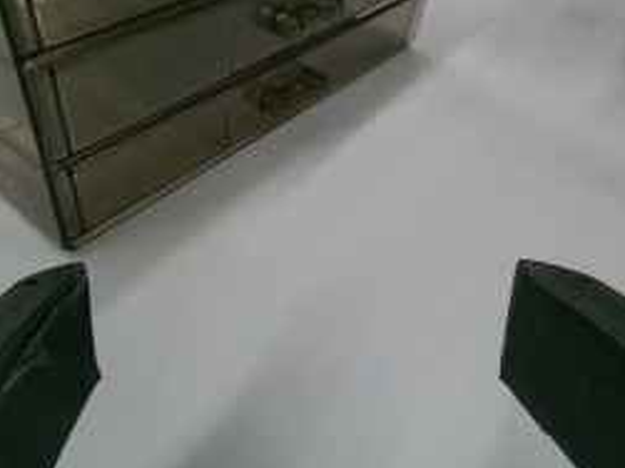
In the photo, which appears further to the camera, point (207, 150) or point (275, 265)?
point (207, 150)

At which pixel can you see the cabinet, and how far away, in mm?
(130,70), 163 mm

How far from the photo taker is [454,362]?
0.178 m

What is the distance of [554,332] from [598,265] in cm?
15.2

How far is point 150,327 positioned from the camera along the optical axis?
16.4 centimetres

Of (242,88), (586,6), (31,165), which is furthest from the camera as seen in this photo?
(586,6)

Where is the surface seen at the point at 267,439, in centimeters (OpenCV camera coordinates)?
(-1.3, 5.7, 14.7)

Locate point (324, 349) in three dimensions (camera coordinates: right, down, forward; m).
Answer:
(0.003, 0.037, 0.171)

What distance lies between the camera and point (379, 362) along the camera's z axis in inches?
6.77

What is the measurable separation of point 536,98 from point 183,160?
0.199 meters

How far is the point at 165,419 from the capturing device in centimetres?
14.5

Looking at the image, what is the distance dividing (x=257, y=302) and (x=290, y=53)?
0.109 m

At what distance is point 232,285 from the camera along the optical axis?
18.2 centimetres

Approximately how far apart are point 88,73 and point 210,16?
5.0 cm

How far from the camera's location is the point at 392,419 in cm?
15.9

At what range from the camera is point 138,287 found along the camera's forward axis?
0.570 ft

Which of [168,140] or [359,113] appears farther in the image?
[359,113]

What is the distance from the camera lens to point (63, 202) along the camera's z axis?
0.540 ft
